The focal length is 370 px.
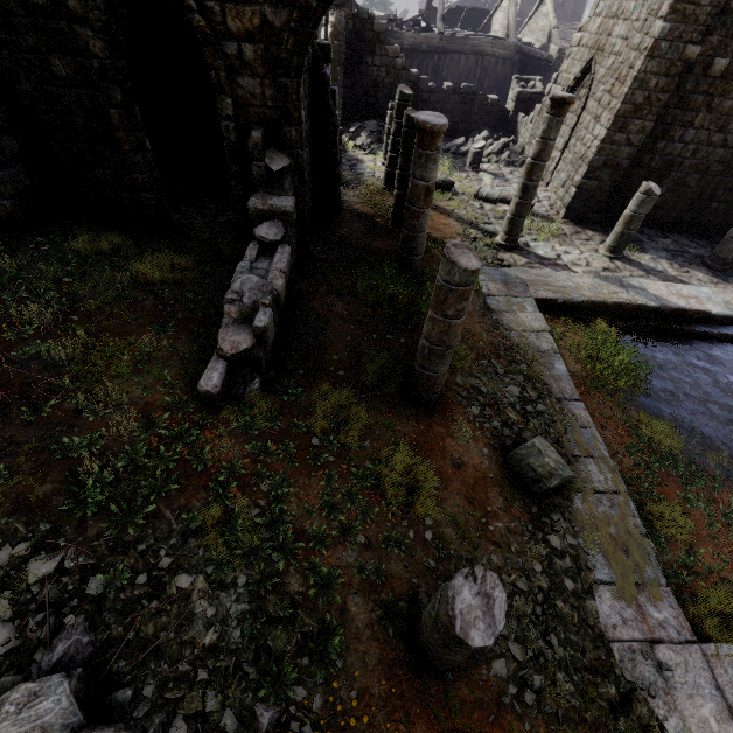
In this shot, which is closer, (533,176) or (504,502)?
(504,502)

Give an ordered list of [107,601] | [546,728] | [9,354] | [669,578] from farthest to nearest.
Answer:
[669,578], [9,354], [546,728], [107,601]

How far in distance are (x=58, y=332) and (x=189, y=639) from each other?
156 inches

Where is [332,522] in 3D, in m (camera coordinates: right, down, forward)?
(-0.40, 1.82, 4.35)

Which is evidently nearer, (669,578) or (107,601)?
(107,601)

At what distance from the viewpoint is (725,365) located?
9017mm

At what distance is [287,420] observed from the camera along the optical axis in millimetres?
5042

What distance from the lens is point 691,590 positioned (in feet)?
16.7

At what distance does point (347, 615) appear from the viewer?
383cm

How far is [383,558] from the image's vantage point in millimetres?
4304

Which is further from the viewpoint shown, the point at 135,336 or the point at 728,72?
the point at 728,72

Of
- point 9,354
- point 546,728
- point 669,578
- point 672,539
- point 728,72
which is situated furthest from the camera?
point 728,72

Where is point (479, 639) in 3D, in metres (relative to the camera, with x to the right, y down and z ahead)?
(0.88, 2.13, 2.90)

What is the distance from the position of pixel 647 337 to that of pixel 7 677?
12.4 metres

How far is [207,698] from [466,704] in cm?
243

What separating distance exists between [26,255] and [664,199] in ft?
60.3

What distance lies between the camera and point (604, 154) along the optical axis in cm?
1217

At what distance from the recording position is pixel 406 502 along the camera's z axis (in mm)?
4787

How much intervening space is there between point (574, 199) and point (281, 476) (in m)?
14.1

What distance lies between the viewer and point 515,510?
17.3ft

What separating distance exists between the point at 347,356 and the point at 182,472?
10.3 feet

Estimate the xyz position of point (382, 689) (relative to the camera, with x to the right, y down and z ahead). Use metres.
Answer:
(0.15, 3.08, 3.54)

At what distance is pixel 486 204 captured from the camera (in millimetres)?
14215
